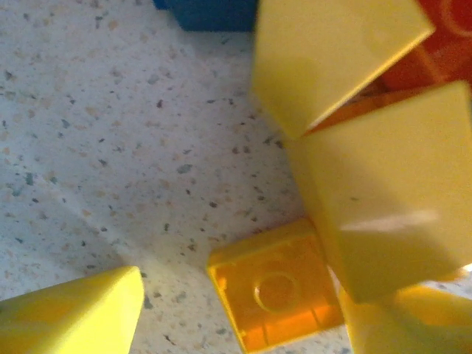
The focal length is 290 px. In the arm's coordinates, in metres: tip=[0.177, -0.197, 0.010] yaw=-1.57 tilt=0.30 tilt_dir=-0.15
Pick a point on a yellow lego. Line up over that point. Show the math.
Yellow lego: at (271, 278)
Where the gripper would land: (239, 282)
Error right in the picture ~ 0.008 m
Error up in the picture ~ 0.007 m
Picture right, in the arm's axes = (cos(yaw), sin(yaw)) = (cos(-1.57), sin(-1.57)) = (0.001, -1.000)
Picture up, in the arm's axes = (-sin(yaw), cos(yaw)) = (1.000, 0.001)
Move = error right * picture right + error up * picture up = 0.008 * (0.001, -1.000) + 0.007 * (1.000, 0.001) = (0.007, -0.008) m
New position = tip + move = (0.177, -0.197) + (0.007, -0.008) = (0.184, -0.205) m
Length of the move = sqrt(0.007**2 + (-0.008)**2) = 0.011 m
Already lined up (within 0.02 m)? 0.011 < 0.02, so yes
